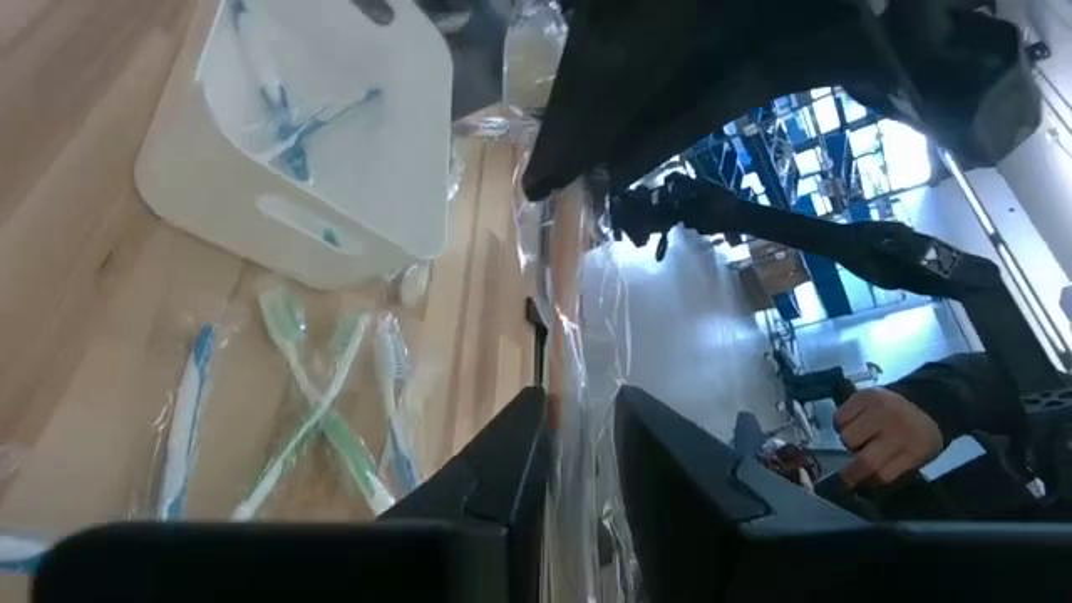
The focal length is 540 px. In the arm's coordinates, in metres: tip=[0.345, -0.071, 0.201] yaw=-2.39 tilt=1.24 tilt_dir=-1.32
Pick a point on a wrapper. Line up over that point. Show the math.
Wrapper: pixel (573, 335)
Going straight down, the gripper lands at: (123, 544)
Offset right in the picture ≈ -0.003 m
Offset up in the picture ≈ 0.014 m
Picture right, in the arm's axes = (cos(yaw), sin(yaw)) = (cos(-2.39), sin(-2.39)) = (-0.731, -0.683)
Picture up, in the arm's axes = (-sin(yaw), cos(yaw)) = (0.683, -0.731)
Move = offset right × picture right + offset up × picture up = -0.003 × (-0.731, -0.683) + 0.014 × (0.683, -0.731) = (0.012, -0.008) m
Goal = tip + move = (0.345, -0.071) + (0.012, -0.008) = (0.357, -0.079) m
Length of the move = √(0.012² + (-0.008)²) = 0.014 m
Lined up before moving (within 0.02 m)? 0.014 < 0.02, so yes
